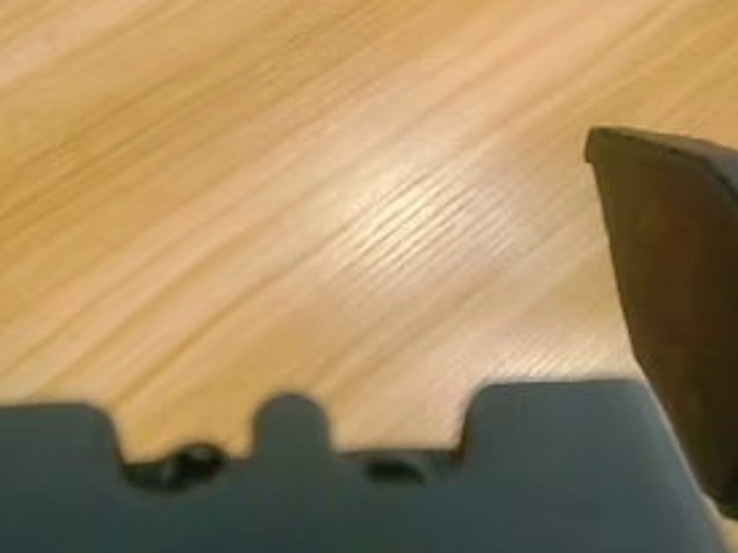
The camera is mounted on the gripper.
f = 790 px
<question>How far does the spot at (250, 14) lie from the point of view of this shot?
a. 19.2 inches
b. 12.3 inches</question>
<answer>b</answer>
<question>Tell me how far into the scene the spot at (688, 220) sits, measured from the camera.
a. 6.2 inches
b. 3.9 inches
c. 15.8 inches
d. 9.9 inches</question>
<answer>b</answer>
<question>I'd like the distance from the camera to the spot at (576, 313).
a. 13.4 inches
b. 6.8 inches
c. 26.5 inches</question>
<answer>a</answer>
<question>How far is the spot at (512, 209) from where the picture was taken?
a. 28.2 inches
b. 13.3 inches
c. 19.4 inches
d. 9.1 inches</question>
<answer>b</answer>
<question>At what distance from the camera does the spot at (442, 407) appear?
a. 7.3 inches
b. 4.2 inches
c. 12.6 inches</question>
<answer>c</answer>
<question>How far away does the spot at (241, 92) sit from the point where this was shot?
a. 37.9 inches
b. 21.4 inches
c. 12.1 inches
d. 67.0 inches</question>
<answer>c</answer>
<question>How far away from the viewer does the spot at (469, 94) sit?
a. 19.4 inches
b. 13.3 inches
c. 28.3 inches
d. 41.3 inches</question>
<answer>b</answer>
